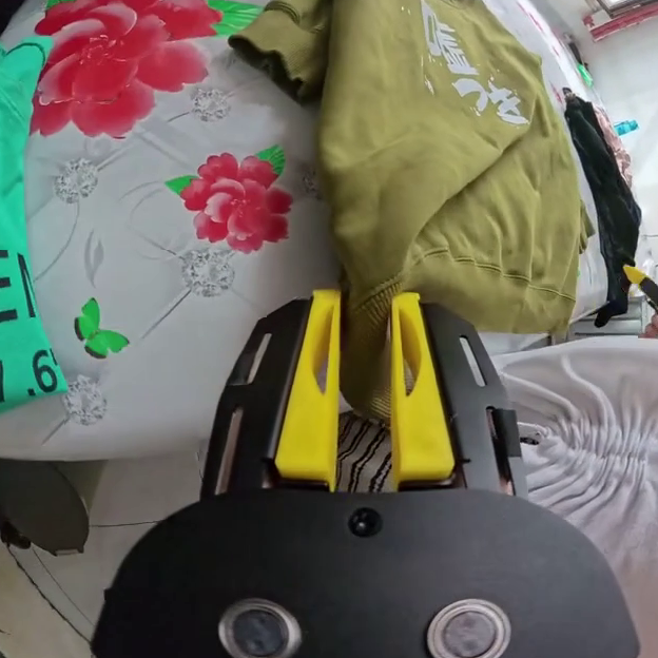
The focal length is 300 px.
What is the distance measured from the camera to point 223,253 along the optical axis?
213 millimetres

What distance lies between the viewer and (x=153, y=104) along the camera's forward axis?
17.9 centimetres

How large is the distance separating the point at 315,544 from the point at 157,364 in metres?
0.186

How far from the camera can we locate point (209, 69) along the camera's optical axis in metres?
0.195

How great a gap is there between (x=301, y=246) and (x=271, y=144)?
9.8cm

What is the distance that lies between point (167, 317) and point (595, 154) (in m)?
1.261

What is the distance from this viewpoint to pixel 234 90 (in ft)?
0.685

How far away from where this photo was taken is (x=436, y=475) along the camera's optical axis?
6.3 centimetres

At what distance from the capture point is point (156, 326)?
0.629ft

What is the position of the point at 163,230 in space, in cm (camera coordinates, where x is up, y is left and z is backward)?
(6.8, 12.4, -19.5)

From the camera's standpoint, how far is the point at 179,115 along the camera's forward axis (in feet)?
0.627

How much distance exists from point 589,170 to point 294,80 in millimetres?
1076

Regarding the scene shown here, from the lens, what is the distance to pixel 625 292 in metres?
0.733

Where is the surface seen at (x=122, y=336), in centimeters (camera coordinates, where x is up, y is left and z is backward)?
(-0.9, 14.4, -18.1)

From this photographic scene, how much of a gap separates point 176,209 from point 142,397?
13.8 cm

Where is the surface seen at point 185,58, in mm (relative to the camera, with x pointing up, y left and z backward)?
(237, 145, -182)

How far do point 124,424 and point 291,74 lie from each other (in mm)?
324

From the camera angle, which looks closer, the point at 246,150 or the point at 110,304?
the point at 110,304

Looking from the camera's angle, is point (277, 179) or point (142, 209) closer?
point (142, 209)

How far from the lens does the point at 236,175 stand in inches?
8.59
